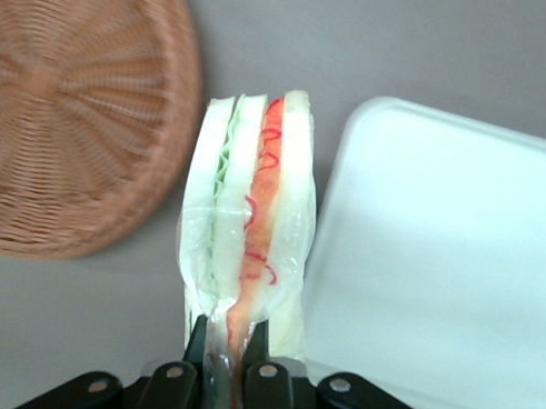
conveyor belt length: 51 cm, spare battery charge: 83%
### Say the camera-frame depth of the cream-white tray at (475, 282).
0.378 m

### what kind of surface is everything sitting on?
It's a plain, smooth grey surface.

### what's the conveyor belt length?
51 cm

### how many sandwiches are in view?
There is one sandwich.

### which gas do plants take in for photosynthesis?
Carbon dioxide

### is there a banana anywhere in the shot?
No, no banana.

